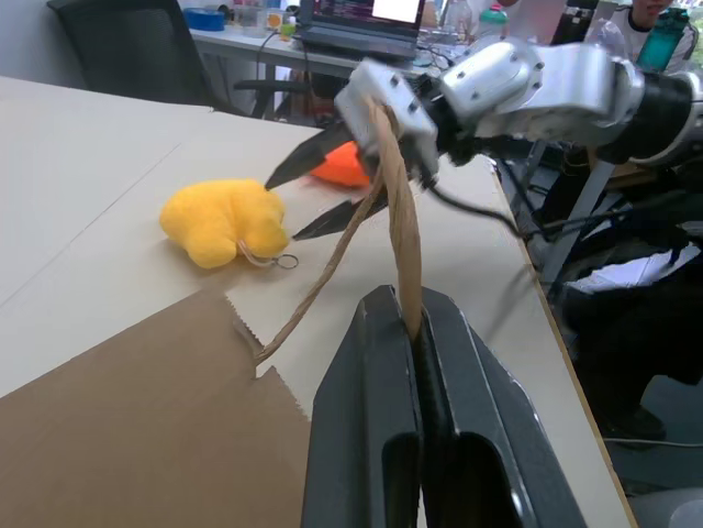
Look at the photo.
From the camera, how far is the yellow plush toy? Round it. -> Roughly 35 cm.
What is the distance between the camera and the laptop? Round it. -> 111 cm or so.
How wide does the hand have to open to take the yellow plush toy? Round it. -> About 10 cm, judging by the image.
